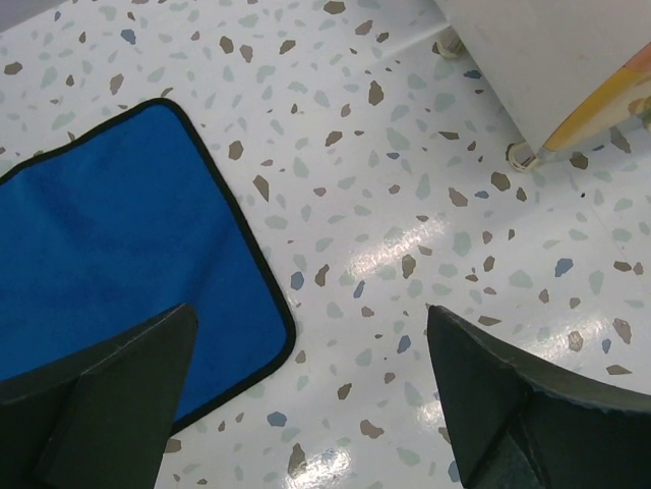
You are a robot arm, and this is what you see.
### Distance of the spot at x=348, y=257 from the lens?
approx. 34.3 centimetres

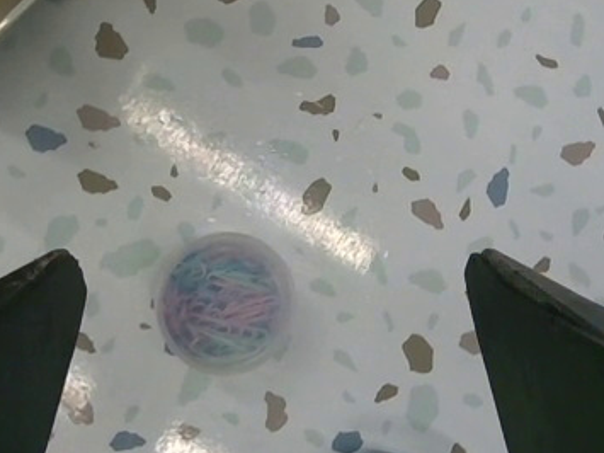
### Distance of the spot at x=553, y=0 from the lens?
approx. 37.6 centimetres

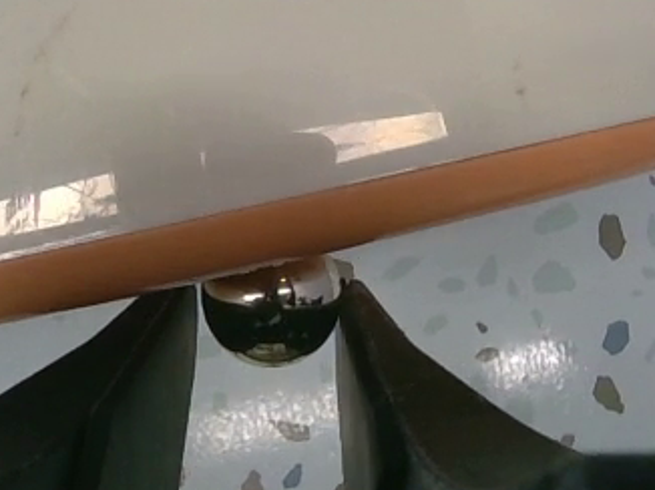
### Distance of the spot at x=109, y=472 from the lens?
approx. 8.1 centimetres

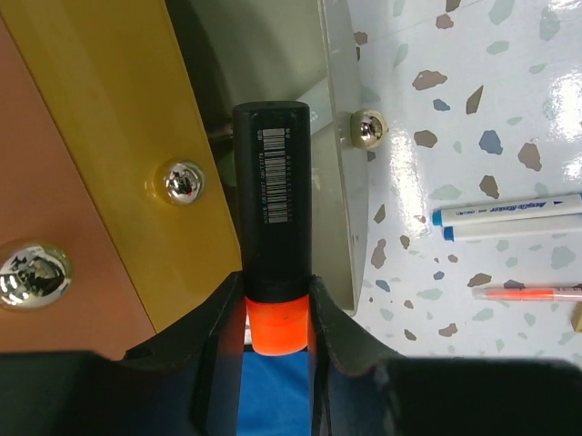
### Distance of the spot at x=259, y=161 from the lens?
approx. 11.2 centimetres

